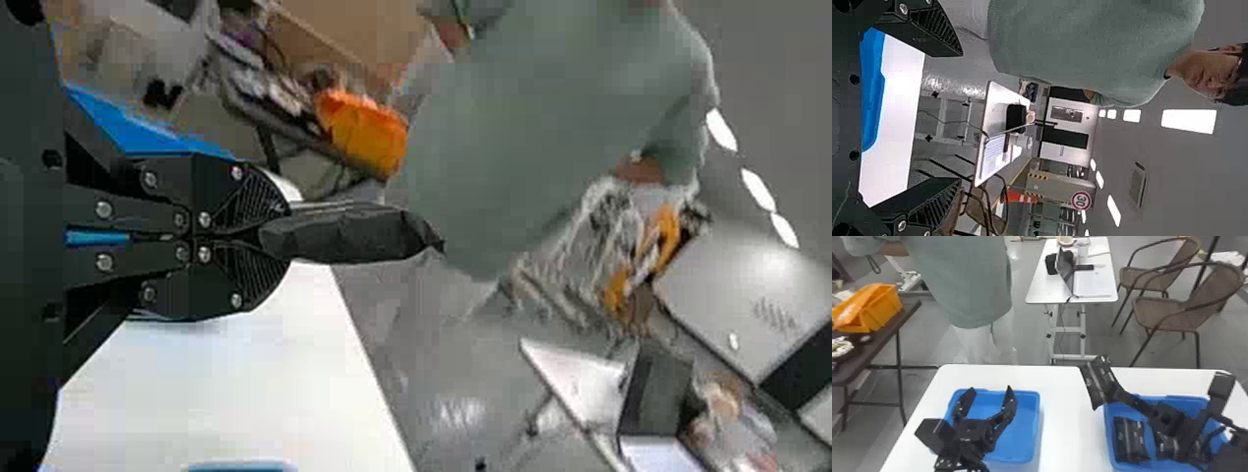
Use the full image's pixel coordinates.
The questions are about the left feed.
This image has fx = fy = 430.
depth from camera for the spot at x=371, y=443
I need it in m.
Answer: 0.464
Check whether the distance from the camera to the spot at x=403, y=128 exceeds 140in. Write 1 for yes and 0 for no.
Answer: 0
